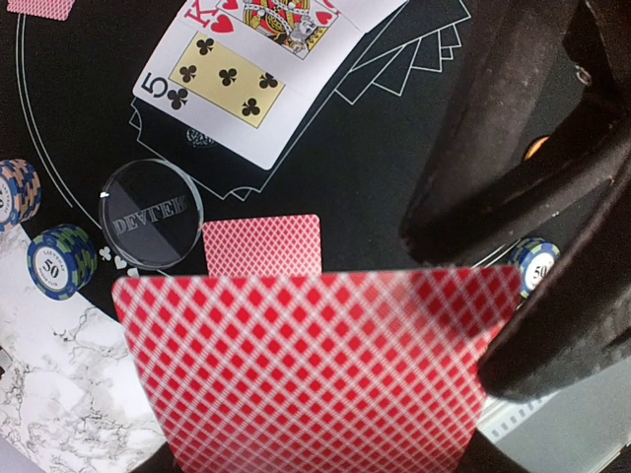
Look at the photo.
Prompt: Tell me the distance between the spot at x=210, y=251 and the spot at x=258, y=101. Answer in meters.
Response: 0.083 meters.

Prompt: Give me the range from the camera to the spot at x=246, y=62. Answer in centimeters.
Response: 14.7 centimeters.

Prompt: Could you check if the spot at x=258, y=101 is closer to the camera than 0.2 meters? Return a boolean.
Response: True

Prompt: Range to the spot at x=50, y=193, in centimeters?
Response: 15.4 centimeters.

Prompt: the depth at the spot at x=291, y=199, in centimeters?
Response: 17.2 centimeters.

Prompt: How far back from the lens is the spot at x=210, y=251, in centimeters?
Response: 17.5 centimeters.

